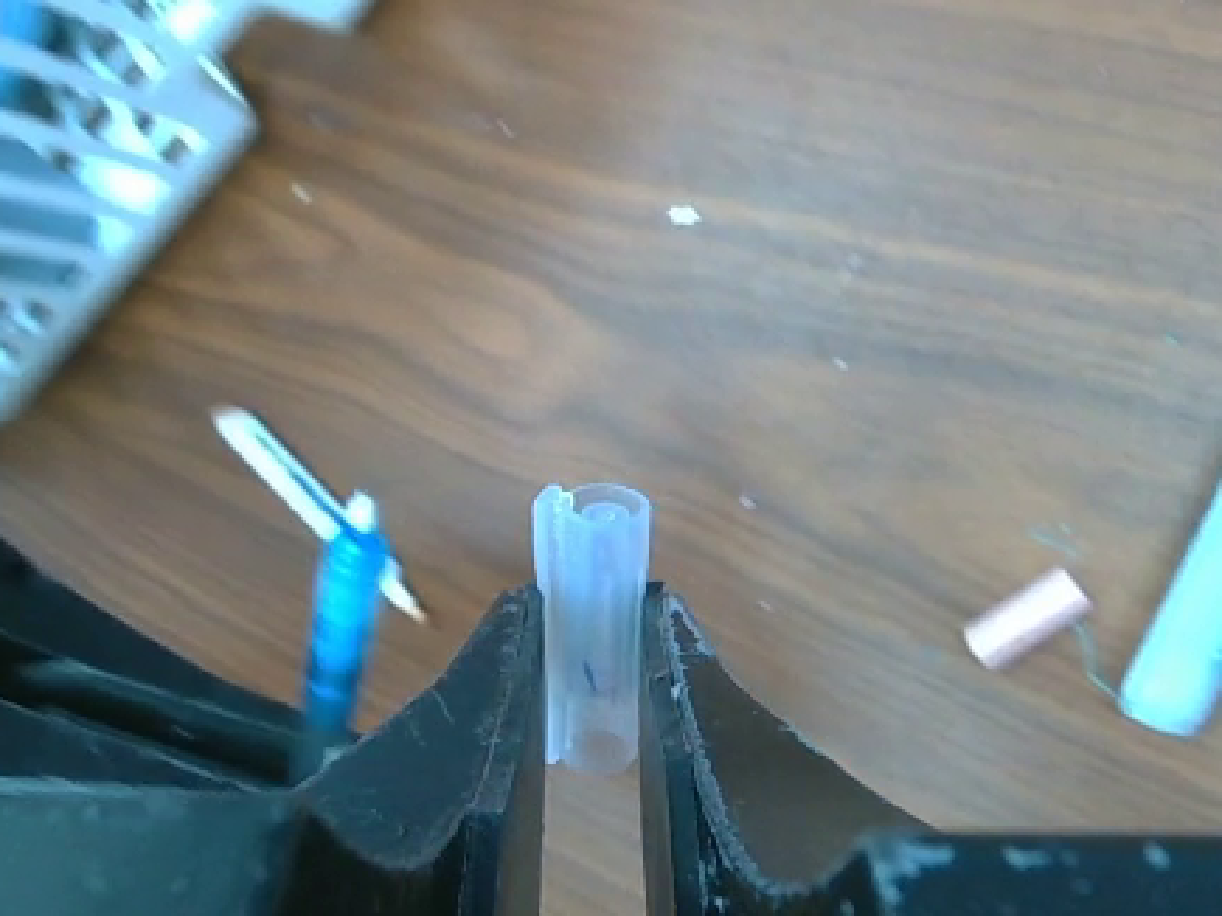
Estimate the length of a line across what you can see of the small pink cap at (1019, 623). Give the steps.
Actual size ~ 3.0 cm
Opposite edges: (973, 654), (1077, 587)
Size in the image = sqrt((1077 - 973)**2 + (654 - 587)**2) = 124 px
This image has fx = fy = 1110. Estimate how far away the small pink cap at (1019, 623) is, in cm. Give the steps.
Distance = focal length * actual size / size in the image = 1110 * 3.0 / 124 = 26.9 cm
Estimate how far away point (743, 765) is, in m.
0.087
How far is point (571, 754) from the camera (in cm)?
15.5
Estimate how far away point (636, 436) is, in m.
0.336
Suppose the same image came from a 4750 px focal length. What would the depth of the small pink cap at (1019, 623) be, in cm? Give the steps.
Distance = focal length * actual size / size in the image = 4750 * 3.0 / 124 = 114.9 cm
